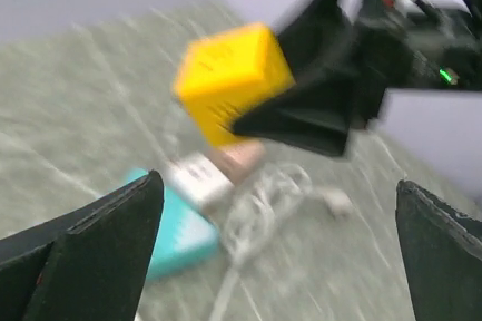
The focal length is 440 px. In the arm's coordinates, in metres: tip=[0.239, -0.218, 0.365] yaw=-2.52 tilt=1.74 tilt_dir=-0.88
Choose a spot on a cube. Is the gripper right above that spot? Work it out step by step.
Cube: pixel (233, 77)
Going straight down, the gripper lands: below the image
Gap right in the image ≈ -0.019 m
Gap up in the image ≈ 0.127 m
Image right, in the arm's axes = (cos(yaw), sin(yaw)) = (cos(-2.52), sin(-2.52)) = (-0.813, -0.582)
Image up, in the arm's axes = (-sin(yaw), cos(yaw)) = (0.582, -0.813)
Move = gap right × image right + gap up × image up = -0.019 × (-0.813, -0.582) + 0.127 × (0.582, -0.813) = (0.089, -0.092) m
Goal = tip + move = (0.239, -0.218) + (0.089, -0.092) = (0.328, -0.310) m
Distance to move = √(0.089² + (-0.092)²) = 0.128 m
Lined up (within 0.02 m)? 0.128 ≥ 0.02, so no
